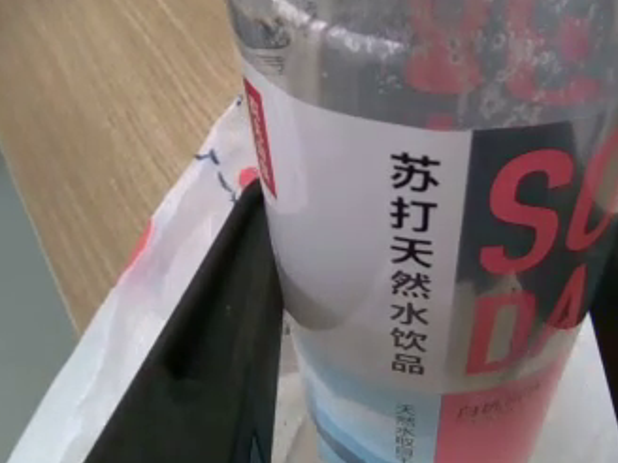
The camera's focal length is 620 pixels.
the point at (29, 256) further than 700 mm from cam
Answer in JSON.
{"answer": true}

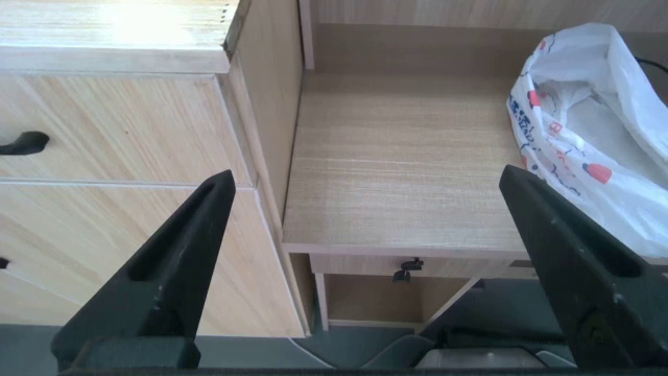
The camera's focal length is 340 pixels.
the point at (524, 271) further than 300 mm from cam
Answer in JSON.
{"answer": true}

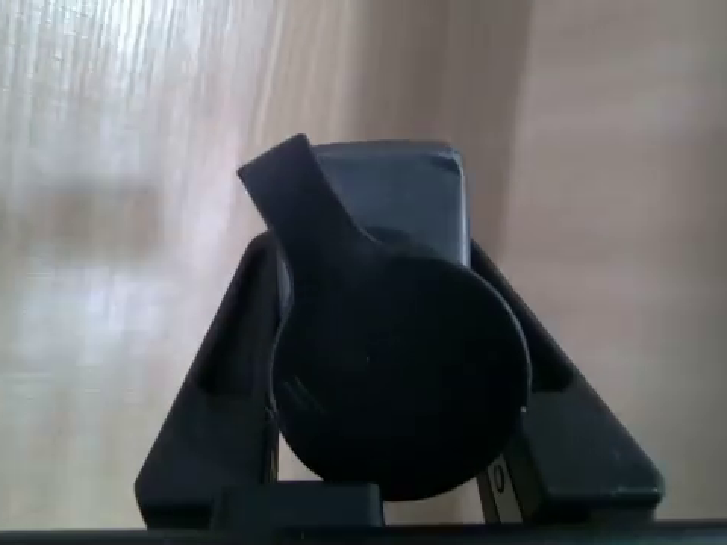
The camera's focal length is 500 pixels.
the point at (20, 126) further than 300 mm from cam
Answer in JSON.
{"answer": false}

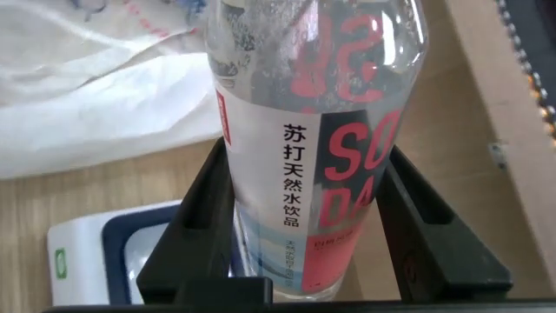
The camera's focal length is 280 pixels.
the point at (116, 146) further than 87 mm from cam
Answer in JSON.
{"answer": true}

